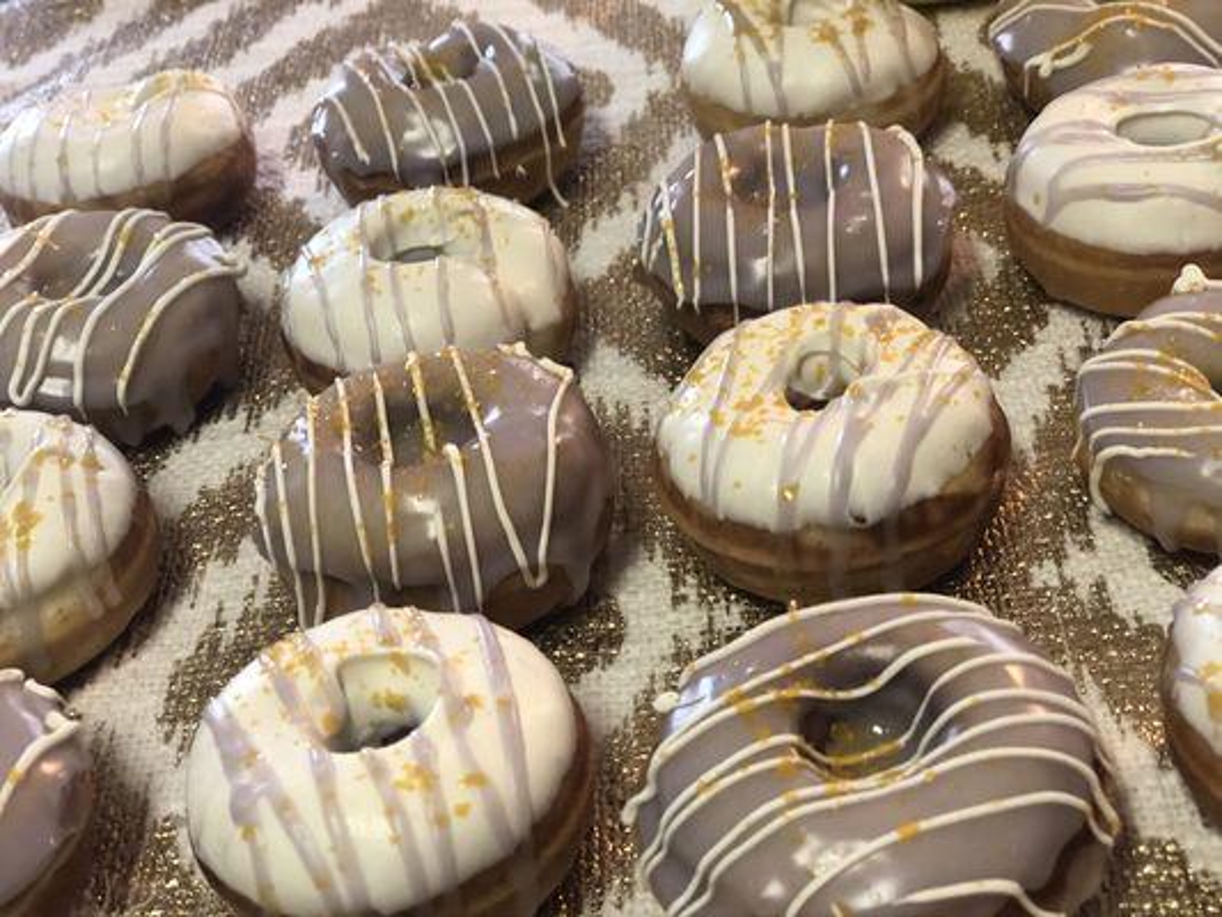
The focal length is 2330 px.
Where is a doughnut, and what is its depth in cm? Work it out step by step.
Pixel: (439, 491)
Endpoints: (260, 514), (608, 468)
Span in pixels = √((608 - 260)² + (514 - 468)²) = 351 px
Actual span ≈ 8.9 cm
Depth = focal length × actual span / span in pixels = 2330 × 8.9 / 351 = 59.1 cm
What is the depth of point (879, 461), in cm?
57.0
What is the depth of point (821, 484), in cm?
57.0
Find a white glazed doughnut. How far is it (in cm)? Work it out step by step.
Pixel: (831, 445)
Endpoints: (661, 468), (1005, 422)
Span in pixels = √((1005 - 661)² + (468 - 422)²) = 347 px
Actual span ≈ 8.6 cm
Depth = focal length × actual span / span in pixels = 2330 × 8.6 / 347 = 57.7 cm
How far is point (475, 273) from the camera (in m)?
0.656
